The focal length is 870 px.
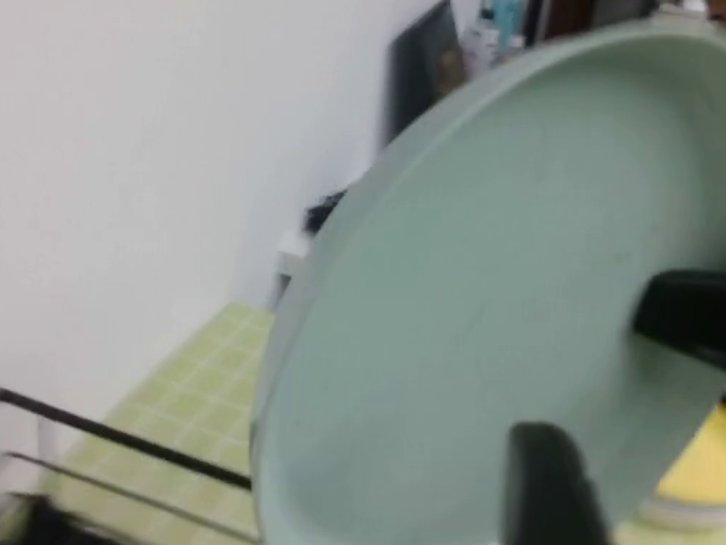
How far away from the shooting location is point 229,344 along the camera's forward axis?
913 millimetres

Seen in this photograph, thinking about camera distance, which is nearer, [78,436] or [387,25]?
[78,436]

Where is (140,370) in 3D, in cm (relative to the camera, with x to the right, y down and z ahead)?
(-20.2, 8.9, 78.7)

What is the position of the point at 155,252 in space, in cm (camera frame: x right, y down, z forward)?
(-18.2, -1.8, 76.4)

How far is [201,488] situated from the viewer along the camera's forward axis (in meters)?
0.745

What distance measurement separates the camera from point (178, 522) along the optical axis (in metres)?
0.710

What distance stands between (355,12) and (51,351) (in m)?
0.571

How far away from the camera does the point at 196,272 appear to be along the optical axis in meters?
0.843

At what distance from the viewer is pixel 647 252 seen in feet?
0.898

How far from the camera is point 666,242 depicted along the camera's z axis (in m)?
0.275

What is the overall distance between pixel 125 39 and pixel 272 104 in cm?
26.1

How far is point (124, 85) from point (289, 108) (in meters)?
0.298

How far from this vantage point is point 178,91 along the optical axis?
727mm

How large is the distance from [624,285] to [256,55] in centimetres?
62.4

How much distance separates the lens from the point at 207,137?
0.790 meters

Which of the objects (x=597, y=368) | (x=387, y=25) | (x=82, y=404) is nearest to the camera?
(x=597, y=368)

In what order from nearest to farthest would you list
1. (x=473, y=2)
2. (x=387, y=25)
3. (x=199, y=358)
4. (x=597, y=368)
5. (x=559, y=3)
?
(x=597, y=368)
(x=199, y=358)
(x=387, y=25)
(x=473, y=2)
(x=559, y=3)

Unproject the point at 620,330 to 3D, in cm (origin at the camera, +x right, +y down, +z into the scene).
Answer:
(8.3, 1.9, 28.2)

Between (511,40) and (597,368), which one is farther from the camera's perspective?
(511,40)

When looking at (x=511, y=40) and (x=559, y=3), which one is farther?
(x=559, y=3)

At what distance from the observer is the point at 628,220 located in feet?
0.871

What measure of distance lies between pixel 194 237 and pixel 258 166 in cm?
12.5

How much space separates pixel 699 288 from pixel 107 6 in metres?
0.490
